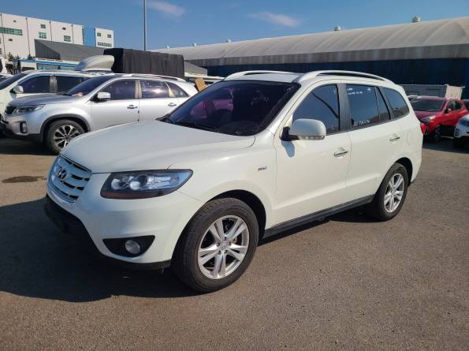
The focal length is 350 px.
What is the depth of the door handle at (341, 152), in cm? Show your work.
Opposite edges: (334, 155), (348, 150)
Physical size ≈ 14.5 cm
Size in pixels = √((348 - 334)² + (155 - 150)²) = 15 px
Distance = focal length · physical size / size in pixels = 350 · 14.5 / 15 = 338.3 cm
